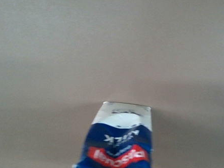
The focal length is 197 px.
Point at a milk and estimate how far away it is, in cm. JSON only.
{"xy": [118, 157], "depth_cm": 15.7}
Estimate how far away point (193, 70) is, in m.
0.297
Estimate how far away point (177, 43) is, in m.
0.287
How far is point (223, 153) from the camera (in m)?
0.333
